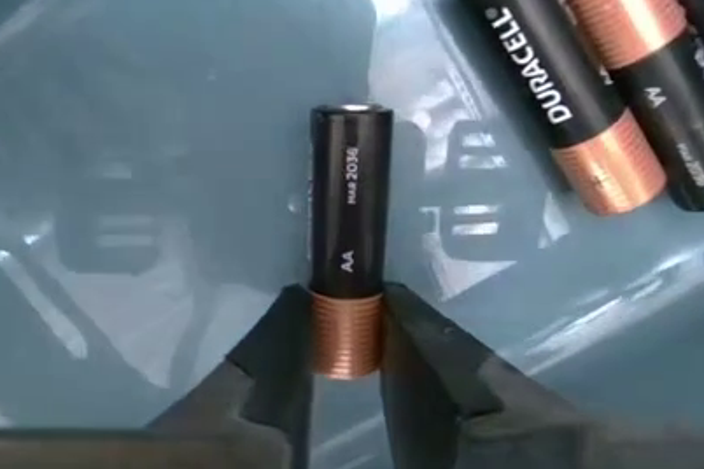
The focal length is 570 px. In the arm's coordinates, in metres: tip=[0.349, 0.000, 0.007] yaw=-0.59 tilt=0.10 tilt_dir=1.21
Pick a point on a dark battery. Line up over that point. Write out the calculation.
Dark battery: pixel (349, 231)
Going straight down, the gripper lands at: (335, 316)
Error right in the image ≈ 0.001 m
Error up in the image ≈ 0.020 m
Image right, in the arm's axes = (cos(yaw), sin(yaw)) = (cos(-0.59), sin(-0.59)) = (0.831, -0.556)
Image up, in the arm's axes = (-sin(yaw), cos(yaw)) = (0.556, 0.831)
Move = error right · image right + error up · image up = 0.001 · (0.831, -0.556) + 0.020 · (0.556, 0.831) = (0.012, 0.016) m
Goal = tip + move = (0.349, 0.000) + (0.012, 0.016) = (0.361, 0.016) m
Distance to move = √(0.012² + 0.016²) = 0.02000 m
Lined up to begin with (within 0.02 m)? 0.02000 ≥ 0.02, so no
